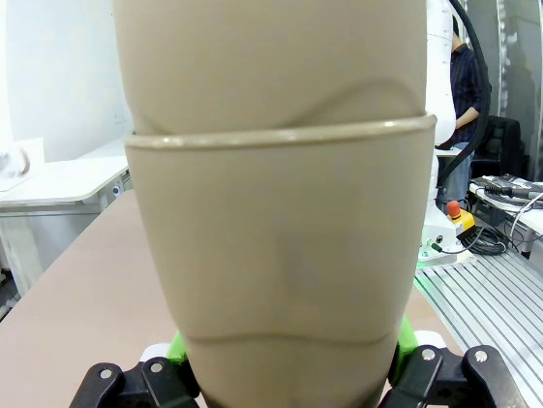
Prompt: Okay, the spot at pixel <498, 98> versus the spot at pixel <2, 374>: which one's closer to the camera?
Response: The spot at pixel <2, 374>.

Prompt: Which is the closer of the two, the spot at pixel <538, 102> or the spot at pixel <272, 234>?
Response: The spot at pixel <272, 234>.

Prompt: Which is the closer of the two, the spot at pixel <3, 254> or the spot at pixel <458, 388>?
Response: The spot at pixel <458, 388>.

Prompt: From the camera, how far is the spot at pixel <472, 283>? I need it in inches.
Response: 28.1 inches.

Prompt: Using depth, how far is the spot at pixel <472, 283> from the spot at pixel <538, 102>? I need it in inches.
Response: 120.6 inches.

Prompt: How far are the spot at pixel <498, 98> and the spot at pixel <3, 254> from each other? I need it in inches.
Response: 185.3 inches.

